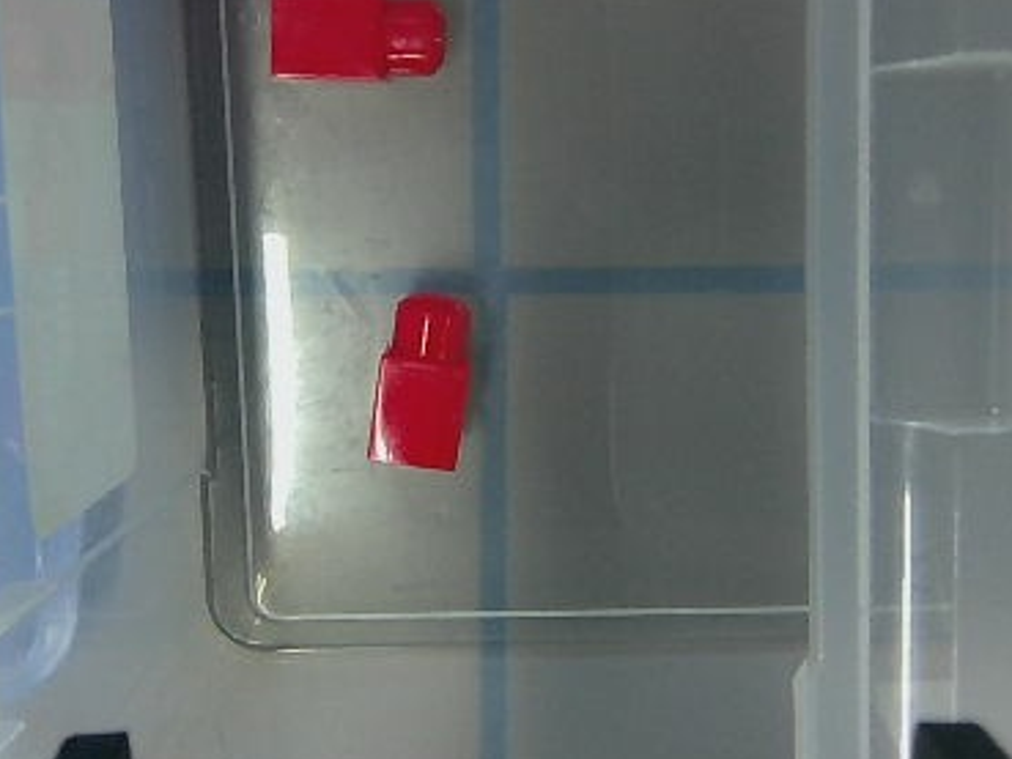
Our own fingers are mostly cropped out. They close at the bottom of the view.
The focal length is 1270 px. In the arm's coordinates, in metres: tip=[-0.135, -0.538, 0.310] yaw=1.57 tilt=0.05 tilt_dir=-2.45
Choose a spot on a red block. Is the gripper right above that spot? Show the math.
Red block: at (333, 31)
Spot straight below the gripper: (484, 394)
Offset right in the image ≈ -0.047 m
Offset up in the image ≈ 0.126 m
Image right, in the arm's axes = (cos(yaw), sin(yaw)) = (cos(1.57), sin(1.57)) = (0.001, 1.000)
Image up, in the arm's axes = (-sin(yaw), cos(yaw)) = (-1.000, 0.001)
Move = offset right × image right + offset up × image up = -0.047 × (0.001, 1.000) + 0.126 × (-1.000, 0.001) = (-0.126, -0.047) m
New position = tip + move = (-0.135, -0.538) + (-0.126, -0.047) = (-0.261, -0.585) m
Distance to move = √((-0.126)² + (-0.047)²) = 0.134 m
Lined up (within 0.02 m)? 0.134 ≥ 0.02, so no
